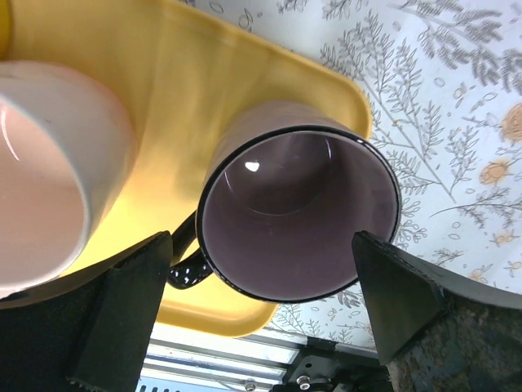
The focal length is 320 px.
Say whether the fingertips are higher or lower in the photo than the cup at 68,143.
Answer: lower
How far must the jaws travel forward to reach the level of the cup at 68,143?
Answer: 0.4 in
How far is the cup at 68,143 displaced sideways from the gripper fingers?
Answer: left: 2.9 in
